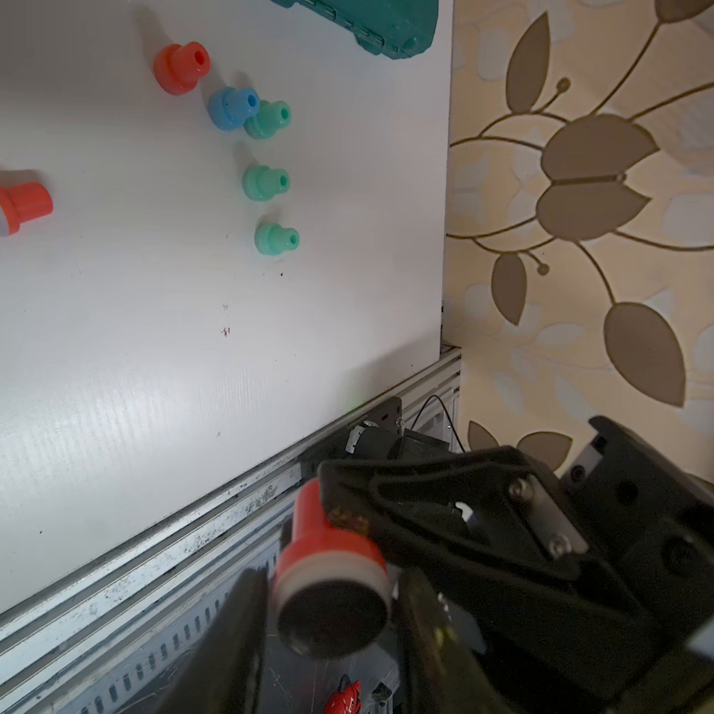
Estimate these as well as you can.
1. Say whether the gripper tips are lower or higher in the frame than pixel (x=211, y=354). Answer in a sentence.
The gripper tips are lower in the frame.
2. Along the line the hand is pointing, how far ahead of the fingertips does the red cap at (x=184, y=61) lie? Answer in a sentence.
The axial distance from the jaws to the red cap at (x=184, y=61) is 255 millimeters.
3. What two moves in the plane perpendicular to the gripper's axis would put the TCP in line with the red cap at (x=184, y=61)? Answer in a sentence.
To center the red cap at (x=184, y=61) on the tool axis, the gripper moves 97 millimeters left and 132 millimeters up.
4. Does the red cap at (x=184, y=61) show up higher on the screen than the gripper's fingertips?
Yes.
